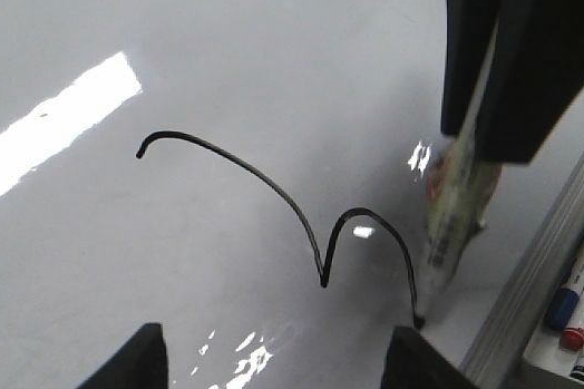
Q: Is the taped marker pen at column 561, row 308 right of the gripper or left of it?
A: Right.
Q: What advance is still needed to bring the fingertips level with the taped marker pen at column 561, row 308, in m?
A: Approximately 0.268m.
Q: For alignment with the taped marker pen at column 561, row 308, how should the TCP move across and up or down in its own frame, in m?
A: Right: 0.221m, then down: 0.147m.
